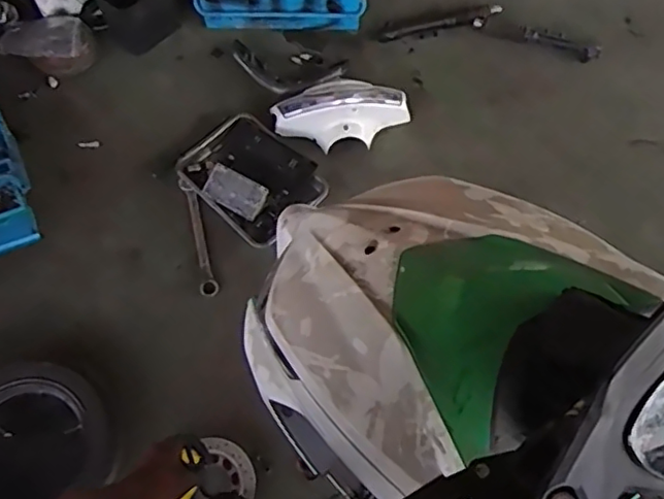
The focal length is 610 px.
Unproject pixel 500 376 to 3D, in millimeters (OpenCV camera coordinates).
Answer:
(164, 124, 593)

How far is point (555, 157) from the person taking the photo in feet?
6.152

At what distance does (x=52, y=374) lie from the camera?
1520mm

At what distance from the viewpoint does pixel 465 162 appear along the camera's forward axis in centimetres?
184.8

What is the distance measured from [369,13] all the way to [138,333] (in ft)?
4.184

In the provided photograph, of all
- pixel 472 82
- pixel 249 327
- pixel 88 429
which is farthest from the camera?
pixel 472 82

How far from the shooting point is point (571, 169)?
1.848 m

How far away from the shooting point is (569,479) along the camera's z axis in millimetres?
382

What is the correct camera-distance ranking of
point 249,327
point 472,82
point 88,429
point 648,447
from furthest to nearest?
1. point 472,82
2. point 88,429
3. point 249,327
4. point 648,447

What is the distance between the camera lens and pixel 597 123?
190.5 cm

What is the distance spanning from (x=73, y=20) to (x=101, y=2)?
0.183 metres

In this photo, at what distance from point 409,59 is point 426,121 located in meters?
0.239

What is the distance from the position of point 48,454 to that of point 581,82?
73.62 inches

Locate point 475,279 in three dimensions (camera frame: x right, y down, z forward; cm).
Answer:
(15.3, 3.2, 64.8)

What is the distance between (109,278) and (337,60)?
3.289 ft

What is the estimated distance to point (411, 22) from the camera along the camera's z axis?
79.95 inches

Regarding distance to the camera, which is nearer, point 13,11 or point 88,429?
point 88,429

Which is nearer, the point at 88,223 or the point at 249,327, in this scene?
the point at 249,327

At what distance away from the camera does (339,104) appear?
67.95 inches

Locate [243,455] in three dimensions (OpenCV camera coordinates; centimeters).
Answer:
(-21.8, 50.8, 150.1)

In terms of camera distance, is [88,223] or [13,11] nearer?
[88,223]

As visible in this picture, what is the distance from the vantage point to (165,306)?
5.653ft

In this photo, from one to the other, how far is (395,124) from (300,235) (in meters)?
1.094
